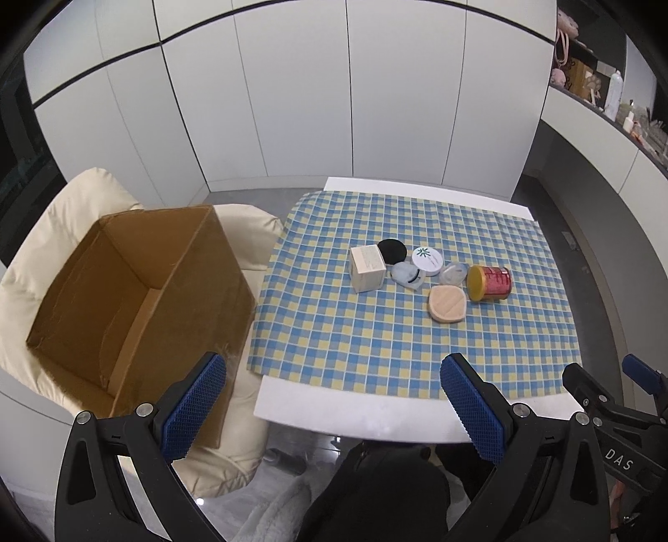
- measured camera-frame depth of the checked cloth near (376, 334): 36.6 cm
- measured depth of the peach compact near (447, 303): 36.7 cm
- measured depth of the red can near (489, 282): 34.5 cm
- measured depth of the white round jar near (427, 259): 41.9 cm
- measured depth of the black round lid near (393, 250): 44.3 cm
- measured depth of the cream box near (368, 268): 37.1 cm
